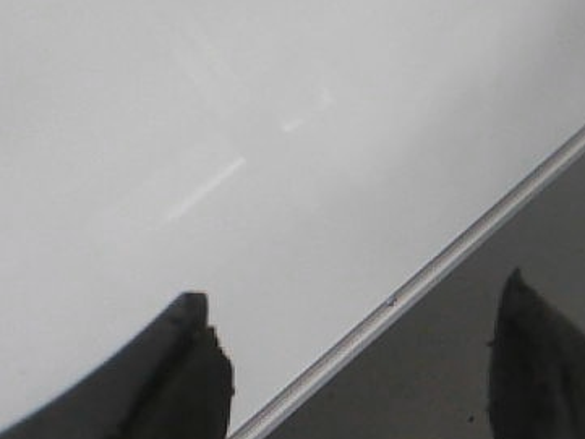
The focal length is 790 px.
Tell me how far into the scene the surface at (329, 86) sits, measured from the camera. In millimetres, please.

367

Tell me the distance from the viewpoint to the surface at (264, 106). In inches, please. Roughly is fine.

14

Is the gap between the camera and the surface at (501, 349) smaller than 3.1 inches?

no

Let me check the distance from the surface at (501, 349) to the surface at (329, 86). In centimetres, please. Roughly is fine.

26

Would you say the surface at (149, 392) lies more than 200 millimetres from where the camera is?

no

